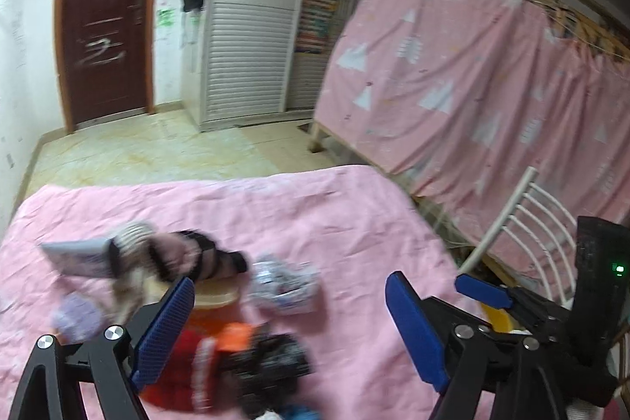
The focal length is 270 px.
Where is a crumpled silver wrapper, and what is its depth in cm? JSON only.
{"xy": [283, 284], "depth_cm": 22.1}
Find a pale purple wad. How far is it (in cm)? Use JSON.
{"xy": [77, 312], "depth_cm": 14.7}
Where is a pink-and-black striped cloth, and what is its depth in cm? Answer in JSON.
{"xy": [195, 258], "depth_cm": 18.4}
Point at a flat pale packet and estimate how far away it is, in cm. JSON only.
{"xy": [77, 258], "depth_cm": 16.3}
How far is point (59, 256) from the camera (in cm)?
16.8
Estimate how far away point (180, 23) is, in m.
1.79
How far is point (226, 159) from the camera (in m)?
1.77
